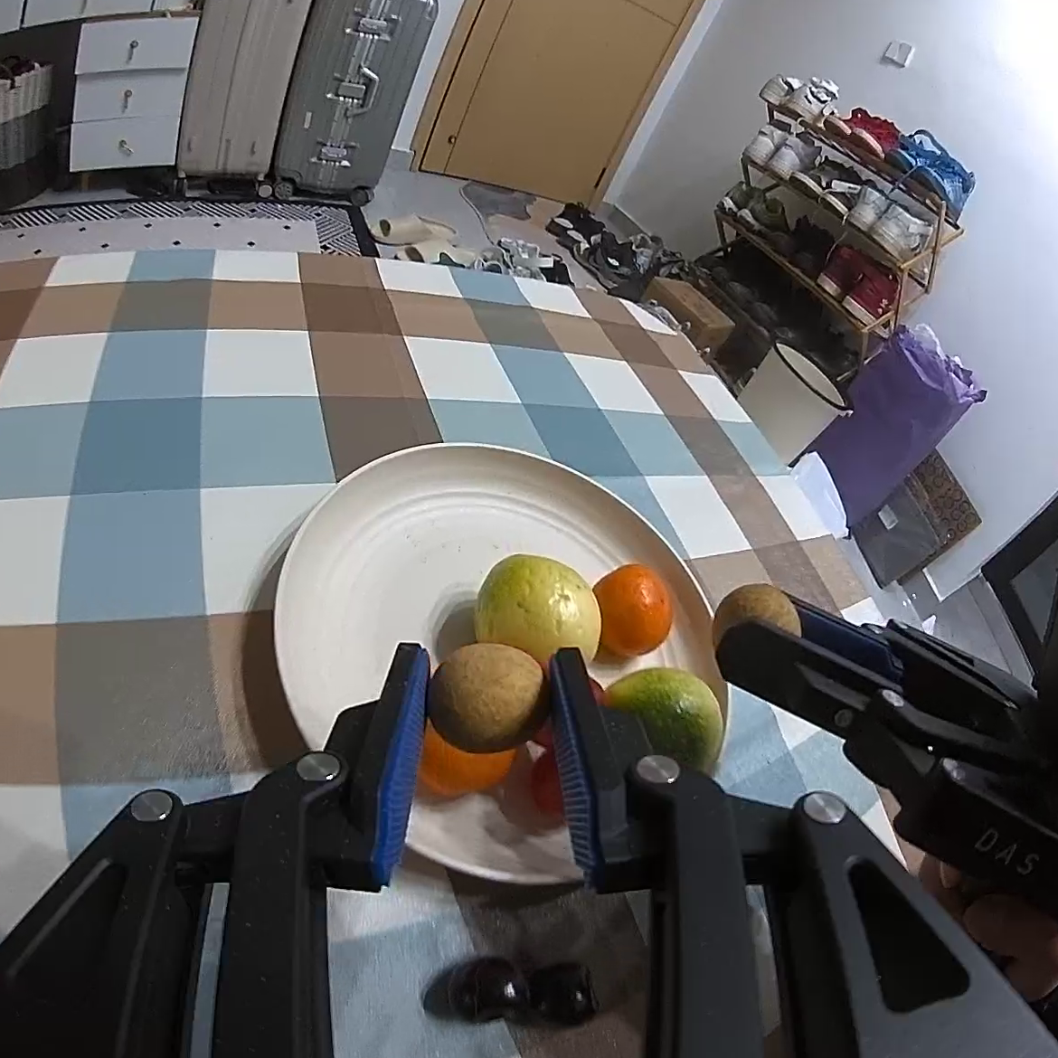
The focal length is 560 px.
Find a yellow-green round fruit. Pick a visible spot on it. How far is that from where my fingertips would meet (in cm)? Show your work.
Where the fingertips would meet: at (486, 663), depth ≈ 13.1 cm
Yellow-green round fruit: at (536, 607), depth ≈ 19.5 cm
Forward = object depth - fingertip depth = 19.5 - 13.1 = 6.4 cm
Right of the fingertips ≈ 1.8 cm
Down from the fingertips ≈ -0.4 cm
Straight-line distance = √(forward² + right² + down²) = √(6.4² + 1.8² + (-0.4)²) = 6.7 cm
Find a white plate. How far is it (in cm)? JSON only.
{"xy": [391, 562], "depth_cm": 23.5}
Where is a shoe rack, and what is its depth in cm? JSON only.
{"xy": [912, 272], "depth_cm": 105.8}
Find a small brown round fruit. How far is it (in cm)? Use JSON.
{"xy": [486, 693], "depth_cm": 11.1}
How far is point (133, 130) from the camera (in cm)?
103.5
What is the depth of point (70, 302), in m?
0.269
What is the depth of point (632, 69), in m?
1.723
